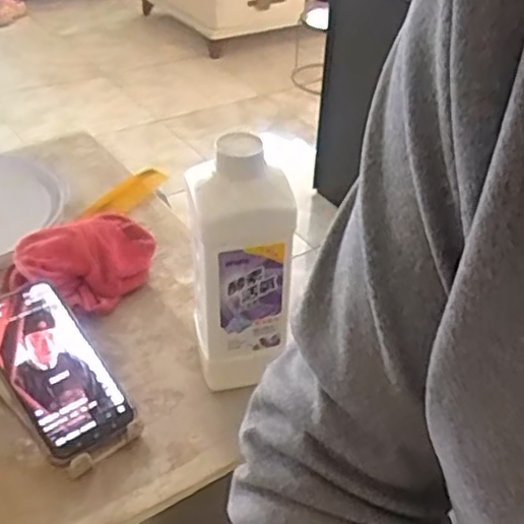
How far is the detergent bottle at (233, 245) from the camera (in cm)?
59.6
